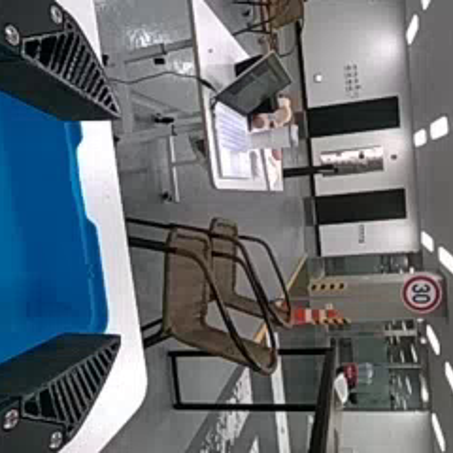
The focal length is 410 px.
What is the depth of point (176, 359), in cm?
240.3
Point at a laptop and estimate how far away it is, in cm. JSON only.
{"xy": [265, 80], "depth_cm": 137.2}
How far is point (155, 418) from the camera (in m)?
2.146
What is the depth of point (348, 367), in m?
1.999
